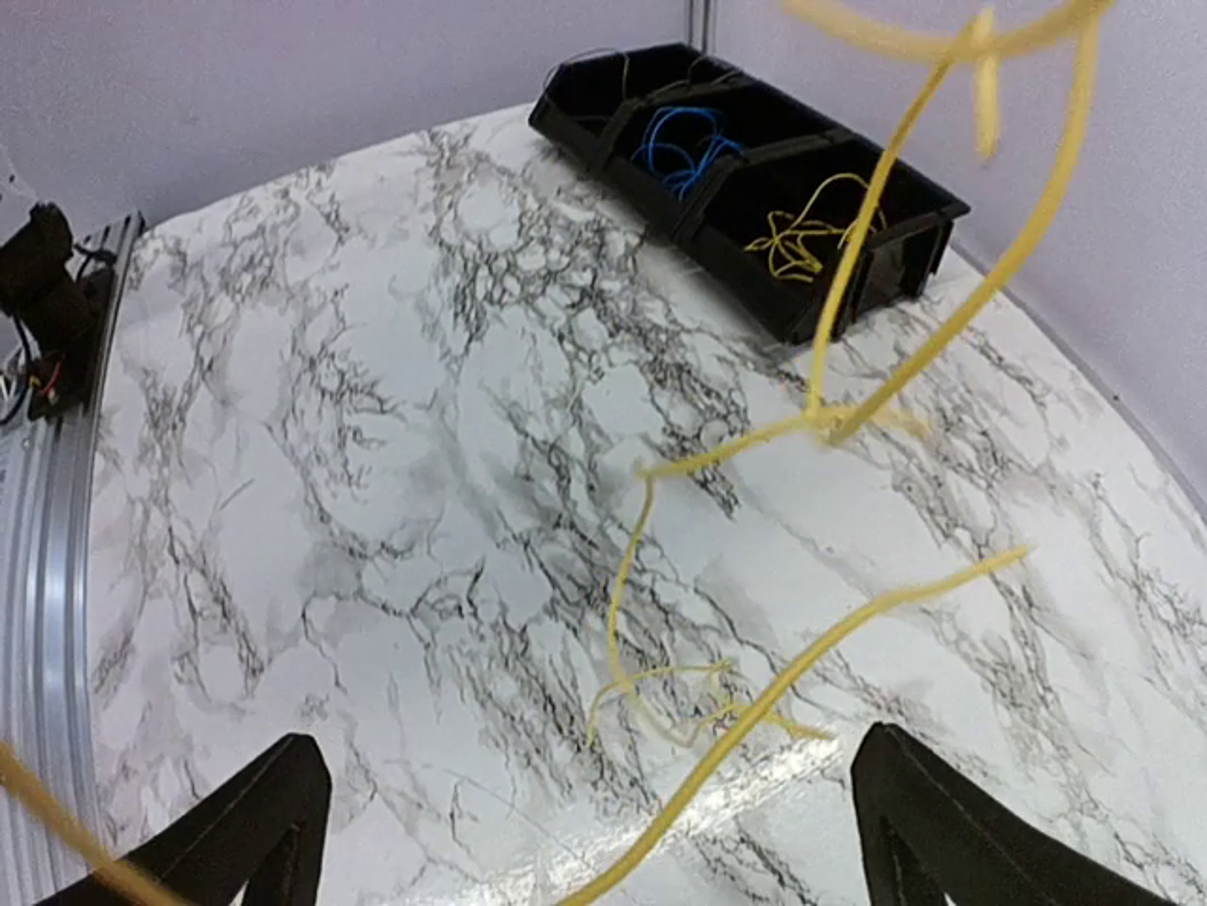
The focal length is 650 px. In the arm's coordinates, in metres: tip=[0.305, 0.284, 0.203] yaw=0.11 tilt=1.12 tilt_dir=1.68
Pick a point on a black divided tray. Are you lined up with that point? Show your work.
Black divided tray: pixel (727, 221)
Spot straight below the gripper: (600, 844)
Gap right in the image ≈ 0.102 m
Gap up in the image ≈ 0.389 m
Image right, in the arm's axes = (cos(yaw), sin(yaw)) = (cos(0.11), sin(0.11)) = (0.994, 0.110)
Image up, in the arm's axes = (-sin(yaw), cos(yaw)) = (-0.110, 0.994)
Move = gap right × image right + gap up × image up = 0.102 × (0.994, 0.110) + 0.389 × (-0.110, 0.994) = (0.059, 0.398) m
New position = tip + move = (0.305, 0.284) + (0.059, 0.398) = (0.364, 0.682) m
Length of the move = √(0.059² + 0.398²) = 0.402 m
Lined up (within 0.02 m)? 0.402 ≥ 0.02, so no
